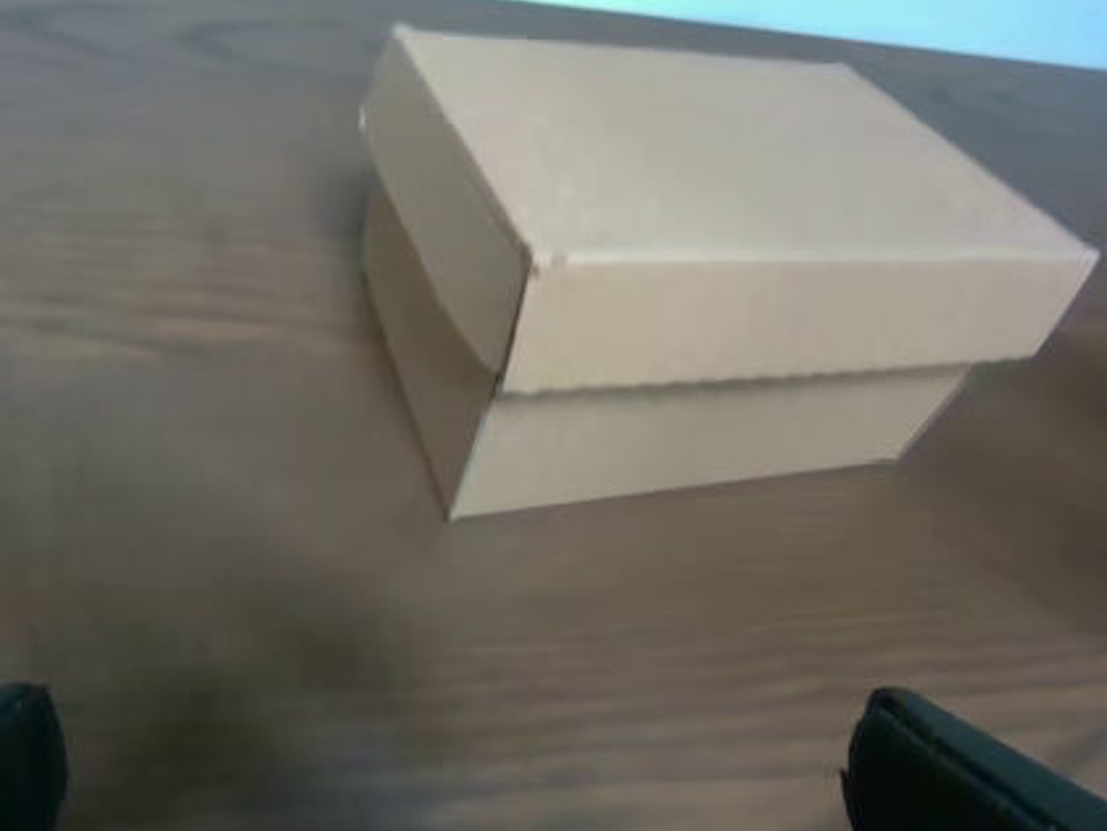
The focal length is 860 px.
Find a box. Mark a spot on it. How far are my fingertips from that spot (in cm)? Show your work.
Where the fingertips would meet: pixel (438, 733), depth ≈ 9.5 cm
Box: pixel (702, 270), depth ≈ 21.6 cm
Ahead = object depth − fingertip depth = 21.6 − 9.5 = 12.1 cm
Right of the fingertips ≈ 6.5 cm
Down from the fingertips ≈ -7.4 cm
Straight-line distance = √(ahead² + right² + down²) = √(12.1² + 6.5² + (-7.4)²) = 15.6 cm
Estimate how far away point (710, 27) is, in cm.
63.4
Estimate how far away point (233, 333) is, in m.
0.317
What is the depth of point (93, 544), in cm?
24.8
